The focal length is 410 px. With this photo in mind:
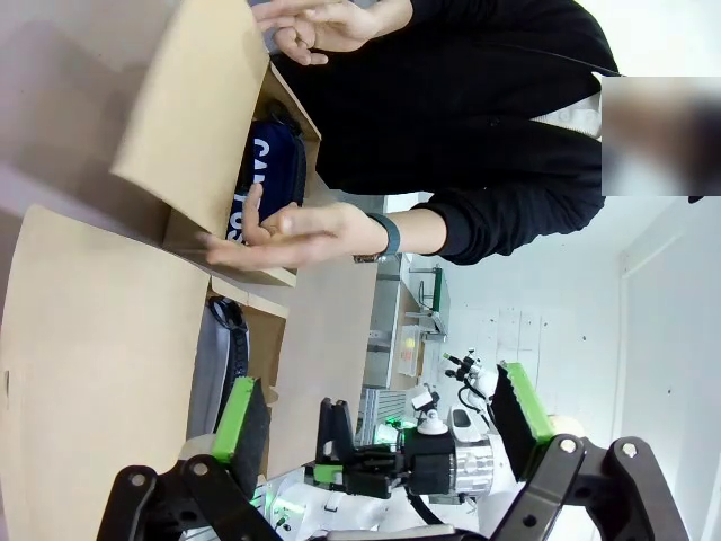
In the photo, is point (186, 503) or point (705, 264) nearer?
point (186, 503)

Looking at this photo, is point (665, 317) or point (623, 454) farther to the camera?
point (665, 317)

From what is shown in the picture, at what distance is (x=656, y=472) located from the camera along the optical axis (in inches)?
2.89

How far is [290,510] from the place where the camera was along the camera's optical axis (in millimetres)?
931

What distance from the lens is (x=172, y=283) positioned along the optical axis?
32.8 cm

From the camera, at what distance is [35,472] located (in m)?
0.181

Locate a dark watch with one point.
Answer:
(392, 234)

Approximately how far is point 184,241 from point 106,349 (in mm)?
176

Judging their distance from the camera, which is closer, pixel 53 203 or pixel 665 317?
pixel 53 203

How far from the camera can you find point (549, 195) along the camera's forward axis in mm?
625

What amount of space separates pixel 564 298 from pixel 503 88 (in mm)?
3646

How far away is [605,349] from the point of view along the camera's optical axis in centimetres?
344.9

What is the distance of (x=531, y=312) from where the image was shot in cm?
380.7

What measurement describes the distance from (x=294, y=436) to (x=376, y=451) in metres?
0.303

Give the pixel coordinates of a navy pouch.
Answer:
[265, 169]

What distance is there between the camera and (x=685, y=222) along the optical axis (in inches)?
90.50

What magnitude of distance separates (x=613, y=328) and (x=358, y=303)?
345.5 centimetres

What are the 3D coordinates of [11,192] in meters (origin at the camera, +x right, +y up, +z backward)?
(-0.278, 0.067, -0.235)

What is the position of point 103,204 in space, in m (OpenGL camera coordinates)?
(-0.246, 0.069, -0.333)
